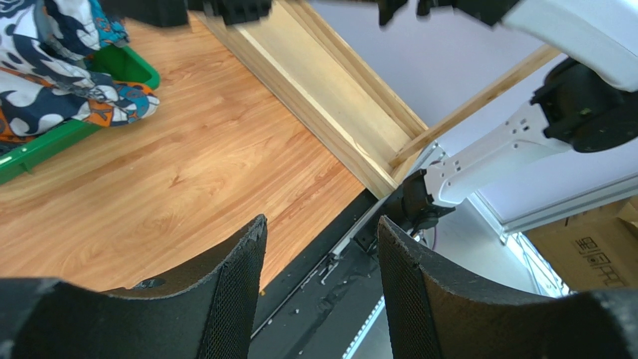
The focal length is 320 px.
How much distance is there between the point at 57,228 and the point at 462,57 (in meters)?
0.765

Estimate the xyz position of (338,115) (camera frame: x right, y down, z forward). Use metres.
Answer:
(0.033, -0.144, 0.702)

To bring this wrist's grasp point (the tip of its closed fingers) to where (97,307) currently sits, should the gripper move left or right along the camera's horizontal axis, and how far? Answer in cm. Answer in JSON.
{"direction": "left", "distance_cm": 2.9}

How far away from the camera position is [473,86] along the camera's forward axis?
711mm

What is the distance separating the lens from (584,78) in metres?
0.328

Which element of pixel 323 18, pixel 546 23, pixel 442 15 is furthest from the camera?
pixel 323 18

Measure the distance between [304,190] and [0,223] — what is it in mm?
396

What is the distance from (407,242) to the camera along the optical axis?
0.364ft

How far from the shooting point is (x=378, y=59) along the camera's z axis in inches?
31.77

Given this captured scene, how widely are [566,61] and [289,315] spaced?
1.534 feet

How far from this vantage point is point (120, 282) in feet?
1.275

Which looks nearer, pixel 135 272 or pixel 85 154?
pixel 135 272

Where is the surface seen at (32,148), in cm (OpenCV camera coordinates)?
(-32.3, -3.7, 35.4)

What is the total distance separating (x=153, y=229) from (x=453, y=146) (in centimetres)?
70.0

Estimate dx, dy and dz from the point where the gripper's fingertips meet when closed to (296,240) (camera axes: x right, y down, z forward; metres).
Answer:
(-0.044, 0.075, 0.381)

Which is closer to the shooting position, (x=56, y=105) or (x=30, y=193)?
(x=56, y=105)

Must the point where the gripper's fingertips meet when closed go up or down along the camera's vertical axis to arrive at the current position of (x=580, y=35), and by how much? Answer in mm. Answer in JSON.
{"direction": "up", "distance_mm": 132}

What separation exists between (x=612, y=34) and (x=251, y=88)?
0.524 m

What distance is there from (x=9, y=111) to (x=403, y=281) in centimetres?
42.4

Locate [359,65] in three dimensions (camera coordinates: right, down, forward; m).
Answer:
(0.085, -0.275, 0.758)

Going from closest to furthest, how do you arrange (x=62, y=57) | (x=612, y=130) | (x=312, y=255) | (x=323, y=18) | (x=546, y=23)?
(x=546, y=23)
(x=612, y=130)
(x=62, y=57)
(x=312, y=255)
(x=323, y=18)

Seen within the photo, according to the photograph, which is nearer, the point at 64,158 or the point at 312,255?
the point at 64,158

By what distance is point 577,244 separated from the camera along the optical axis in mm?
2065

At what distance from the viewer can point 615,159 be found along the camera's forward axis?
2.060 ft

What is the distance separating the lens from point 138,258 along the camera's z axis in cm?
40.9

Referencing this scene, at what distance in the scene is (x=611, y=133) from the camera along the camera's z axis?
32.9cm

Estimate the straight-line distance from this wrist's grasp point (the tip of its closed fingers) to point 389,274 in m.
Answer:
0.042
